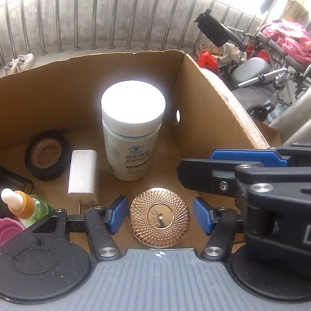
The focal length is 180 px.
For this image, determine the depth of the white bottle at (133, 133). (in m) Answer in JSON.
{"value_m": 0.143}

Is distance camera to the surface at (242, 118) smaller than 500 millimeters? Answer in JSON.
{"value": true}

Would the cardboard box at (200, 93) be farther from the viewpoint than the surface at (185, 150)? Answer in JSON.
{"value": false}

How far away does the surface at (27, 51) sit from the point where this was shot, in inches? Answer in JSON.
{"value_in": 39.8}

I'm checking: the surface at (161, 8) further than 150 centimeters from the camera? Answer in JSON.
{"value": false}

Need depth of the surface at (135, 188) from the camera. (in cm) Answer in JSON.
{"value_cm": 21.0}

